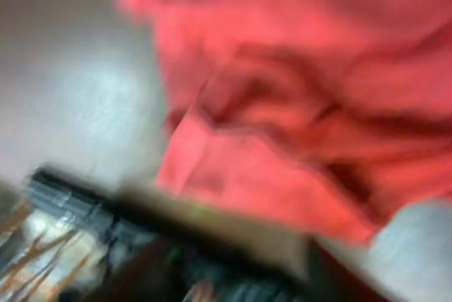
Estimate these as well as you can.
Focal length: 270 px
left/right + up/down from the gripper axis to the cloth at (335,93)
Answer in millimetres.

70 mm to the right, 26 mm up

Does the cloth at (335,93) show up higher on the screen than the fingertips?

yes

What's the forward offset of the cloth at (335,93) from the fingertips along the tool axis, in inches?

4 in

